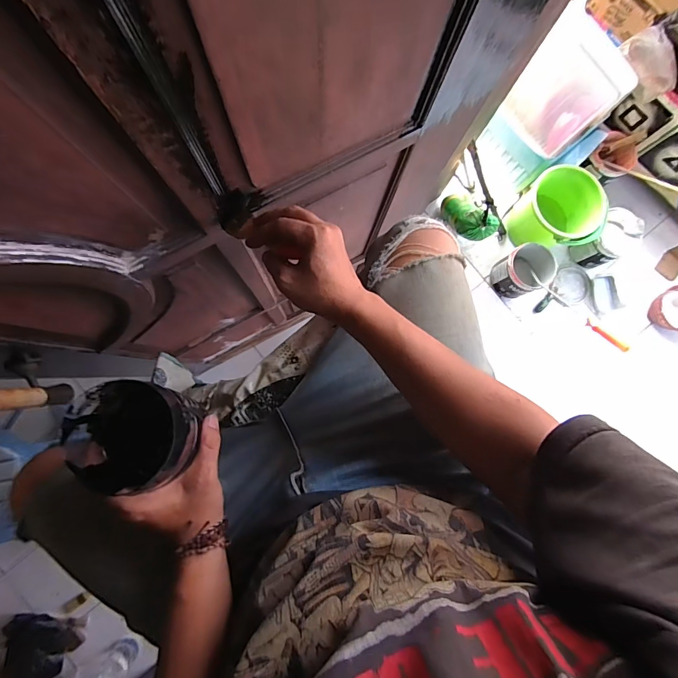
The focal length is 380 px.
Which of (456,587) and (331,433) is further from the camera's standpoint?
(331,433)

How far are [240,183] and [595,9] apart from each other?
1797mm

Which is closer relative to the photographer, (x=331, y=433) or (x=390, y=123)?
(x=331, y=433)

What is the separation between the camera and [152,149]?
0.30 metres

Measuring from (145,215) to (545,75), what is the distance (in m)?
1.51

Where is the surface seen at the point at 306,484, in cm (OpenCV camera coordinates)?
(-3.1, 13.7, 36.3)

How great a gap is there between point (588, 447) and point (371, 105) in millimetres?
383

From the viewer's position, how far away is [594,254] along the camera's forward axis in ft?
4.96

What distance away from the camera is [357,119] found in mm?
425

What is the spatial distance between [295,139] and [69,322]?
39.9cm

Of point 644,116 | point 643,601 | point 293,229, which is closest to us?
point 643,601

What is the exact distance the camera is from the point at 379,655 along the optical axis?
20.2 cm

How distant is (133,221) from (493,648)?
0.44 metres

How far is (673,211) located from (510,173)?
684mm

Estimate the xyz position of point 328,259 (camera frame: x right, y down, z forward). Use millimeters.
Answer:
(-10, -71, 345)

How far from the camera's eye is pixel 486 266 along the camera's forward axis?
1585 millimetres

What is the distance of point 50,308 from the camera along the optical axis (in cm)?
46.7

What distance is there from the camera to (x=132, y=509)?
1.064 feet

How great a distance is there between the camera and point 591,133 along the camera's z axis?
1.49m

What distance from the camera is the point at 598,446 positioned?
9.56 inches

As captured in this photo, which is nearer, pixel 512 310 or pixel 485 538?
pixel 485 538

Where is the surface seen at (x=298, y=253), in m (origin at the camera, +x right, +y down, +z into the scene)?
(-0.037, -0.078, 0.354)

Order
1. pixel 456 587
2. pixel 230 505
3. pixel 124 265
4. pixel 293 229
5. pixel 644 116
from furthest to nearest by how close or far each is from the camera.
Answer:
pixel 644 116 > pixel 124 265 > pixel 230 505 > pixel 293 229 > pixel 456 587
